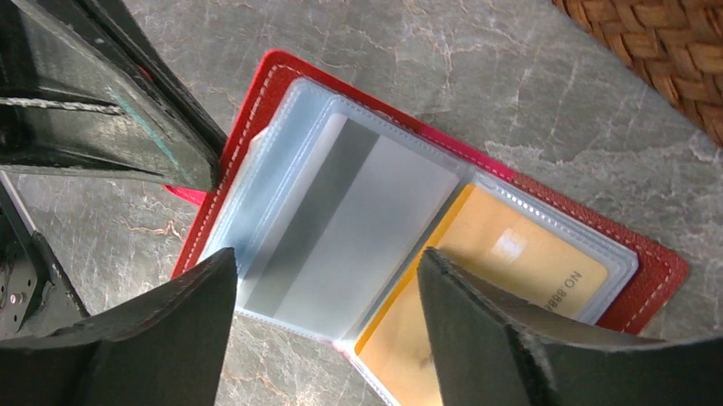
- If the camera rolled a half turn around its lens axis, which side of the image would the gold card at x=503, y=247 be on, left or right? Answer in JSON.
- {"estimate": "left"}
- If this photo were cut into a left photo and a right photo, which one, left or right, would the gold card at x=503, y=247 mostly be missing from? Answer in JSON.
- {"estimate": "left"}
